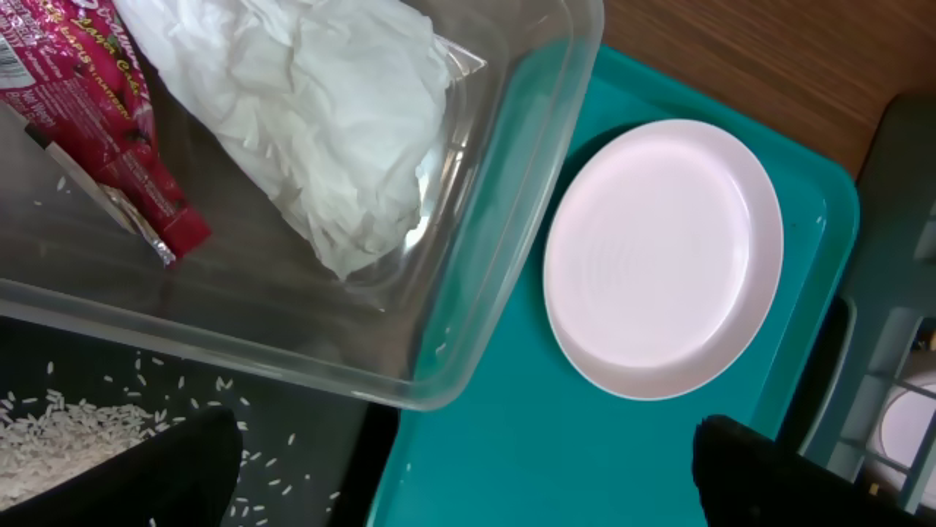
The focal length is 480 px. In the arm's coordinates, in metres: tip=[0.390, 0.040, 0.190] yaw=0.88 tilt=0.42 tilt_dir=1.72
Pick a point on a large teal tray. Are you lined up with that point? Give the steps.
Large teal tray: pixel (541, 454)
Where the gripper would land: (374, 274)
Error right in the image ~ 0.114 m
Error up in the image ~ -0.134 m
Image right, in the arm's axes = (cos(yaw), sin(yaw)) = (cos(0.88), sin(0.88)) = (0.637, 0.771)
Image up, in the arm's axes = (-sin(yaw), cos(yaw)) = (-0.771, 0.637)
Move = error right * image right + error up * image up = 0.114 * (0.637, 0.771) + (-0.134) * (-0.771, 0.637) = (0.176, 0.003) m
Goal = tip + move = (0.390, 0.040) + (0.176, 0.003) = (0.566, 0.043) m
Distance to move = sqrt(0.176**2 + 0.003**2) = 0.176 m
Lined up (within 0.02 m)? 0.176 >= 0.02, so no
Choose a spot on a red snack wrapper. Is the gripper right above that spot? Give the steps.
Red snack wrapper: pixel (73, 85)
Where the gripper would land: (374, 274)
Error right in the image ~ -0.124 m
Error up in the image ~ 0.088 m
Image right, in the arm's axes = (cos(yaw), sin(yaw)) = (cos(0.88), sin(0.88)) = (0.637, 0.771)
Image up, in the arm's axes = (-sin(yaw), cos(yaw)) = (-0.771, 0.637)
Move = error right * image right + error up * image up = -0.124 * (0.637, 0.771) + 0.088 * (-0.771, 0.637) = (-0.147, -0.040) m
Goal = tip + move = (0.390, 0.040) + (-0.147, -0.040) = (0.243, 0.000) m
Distance to move = sqrt((-0.147)**2 + (-0.040)**2) = 0.152 m
Lined up (within 0.02 m)? 0.152 >= 0.02, so no
